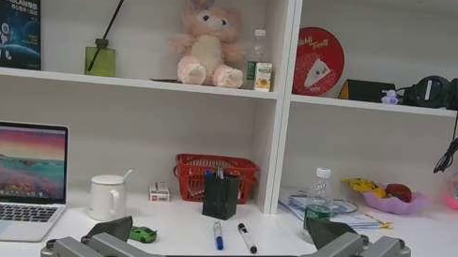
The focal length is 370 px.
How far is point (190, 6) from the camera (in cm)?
107.8
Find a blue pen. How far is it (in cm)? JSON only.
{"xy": [218, 223], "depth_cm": 89.7}
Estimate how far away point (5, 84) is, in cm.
111.2
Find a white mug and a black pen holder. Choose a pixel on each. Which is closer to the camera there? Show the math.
White mug: pixel (107, 195), depth ≈ 84.1 cm
Black pen holder: pixel (220, 203), depth ≈ 93.5 cm
Comparison: 84.1 < 93.5
Closer: white mug
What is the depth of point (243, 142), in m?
1.212
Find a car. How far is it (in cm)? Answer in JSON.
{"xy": [143, 234], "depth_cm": 75.7}
